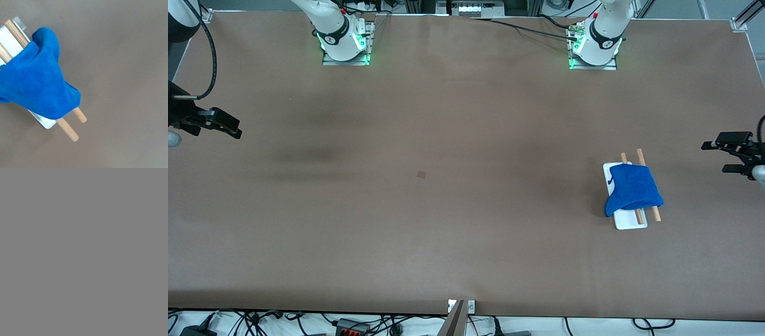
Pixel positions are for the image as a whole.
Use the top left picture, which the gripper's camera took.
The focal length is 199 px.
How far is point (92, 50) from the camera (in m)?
0.51
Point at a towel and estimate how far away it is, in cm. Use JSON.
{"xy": [33, 82], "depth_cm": 31.3}
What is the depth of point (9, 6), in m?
0.41
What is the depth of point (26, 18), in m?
0.43
